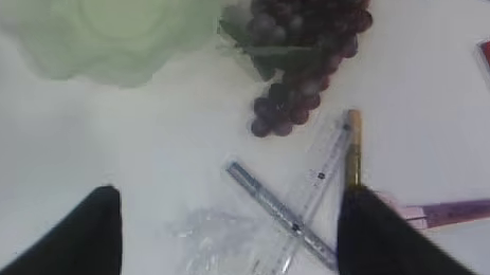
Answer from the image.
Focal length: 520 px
The lateral move that lines the hand up with the ruler seen at (305, 203) is 7 centimeters right.
The in-plane displacement between the gripper axis and the plastic sheet seen at (219, 259) amounts to 1 centimeter left and 23 centimeters down.
Measured from the fingertips, the grey glue stick seen at (279, 213) is 35 centimeters away.
The approach depth from the fingertips to the ruler seen at (305, 203) is about 30 centimeters.
Moving straight along its axis, the tool tip reaches the level of the plastic sheet seen at (219, 259) after 27 centimeters.
